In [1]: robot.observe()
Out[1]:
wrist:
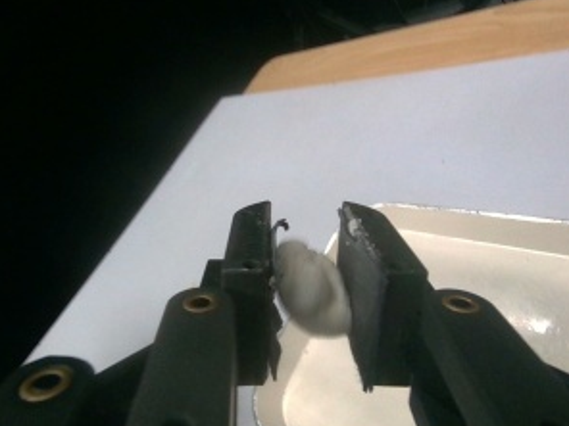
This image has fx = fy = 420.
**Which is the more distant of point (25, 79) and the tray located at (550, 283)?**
Point (25, 79)

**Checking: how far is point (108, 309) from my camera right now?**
41.1 centimeters

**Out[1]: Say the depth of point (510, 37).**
34.2 centimeters

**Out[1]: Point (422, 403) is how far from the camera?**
7.5 centimeters

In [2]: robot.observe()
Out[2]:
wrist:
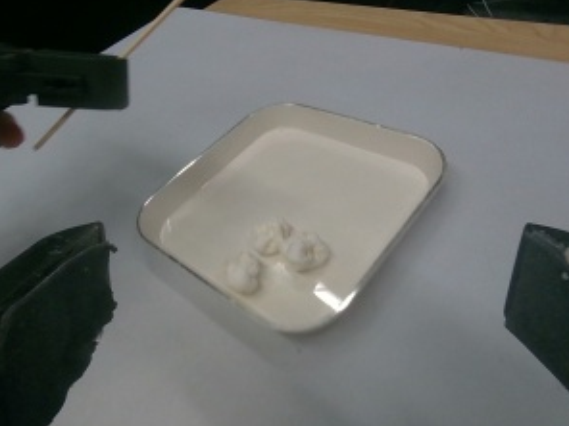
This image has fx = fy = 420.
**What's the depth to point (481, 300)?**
19.9 centimeters

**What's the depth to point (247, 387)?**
19.2 centimeters

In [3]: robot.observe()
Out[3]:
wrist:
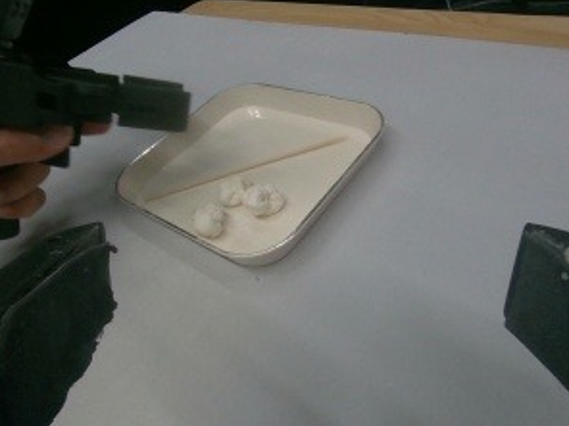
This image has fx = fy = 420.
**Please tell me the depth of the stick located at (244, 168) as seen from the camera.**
29.8 centimeters

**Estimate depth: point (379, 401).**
17.3 centimeters

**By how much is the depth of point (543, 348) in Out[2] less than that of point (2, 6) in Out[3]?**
13.7 centimeters

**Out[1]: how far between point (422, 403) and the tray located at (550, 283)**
15.5 centimeters

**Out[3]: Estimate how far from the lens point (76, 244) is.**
7.5 centimeters

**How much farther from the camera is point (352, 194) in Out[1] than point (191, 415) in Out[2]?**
12.2 centimeters

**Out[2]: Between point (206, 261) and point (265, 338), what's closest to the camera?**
Point (265, 338)

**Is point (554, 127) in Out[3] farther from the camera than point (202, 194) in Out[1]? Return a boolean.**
False

